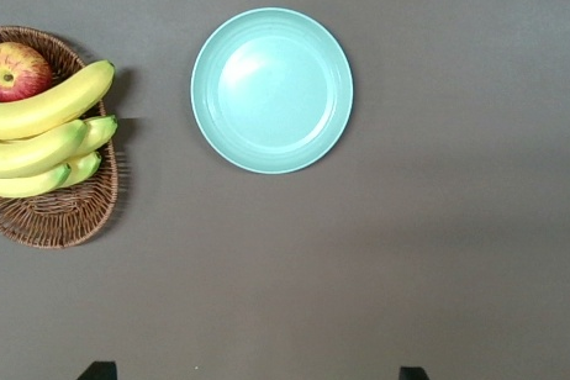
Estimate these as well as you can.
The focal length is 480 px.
Q1. Width of the pale mint-green plate at 274,90 please.
[a] 36.8 centimetres [b] 68.2 centimetres [c] 10.7 centimetres [d] 19.9 centimetres
A1. d

Q2. Length of the straight line joining the brown wicker basket at 40,226 and the pale mint-green plate at 274,90?
[a] 59.6 centimetres [b] 36.5 centimetres
A2. b

